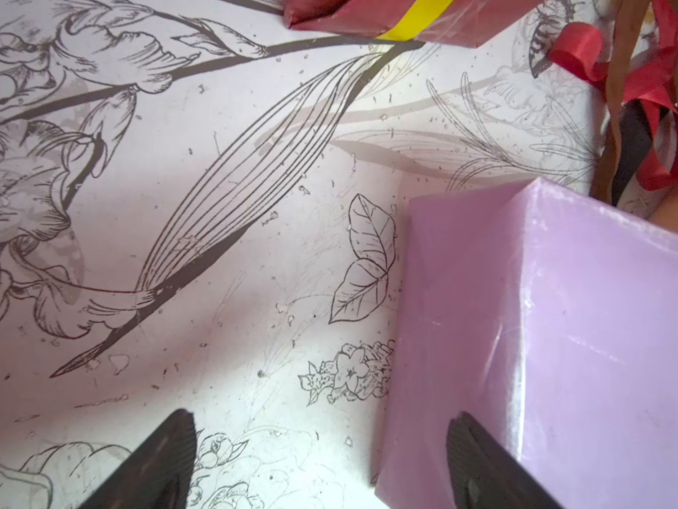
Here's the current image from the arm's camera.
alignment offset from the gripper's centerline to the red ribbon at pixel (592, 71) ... 202 mm right, 80 mm up.
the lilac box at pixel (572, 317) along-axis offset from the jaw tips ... 31 mm.
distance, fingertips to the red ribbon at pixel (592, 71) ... 306 mm.
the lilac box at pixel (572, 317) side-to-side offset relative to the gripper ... 87 mm right.
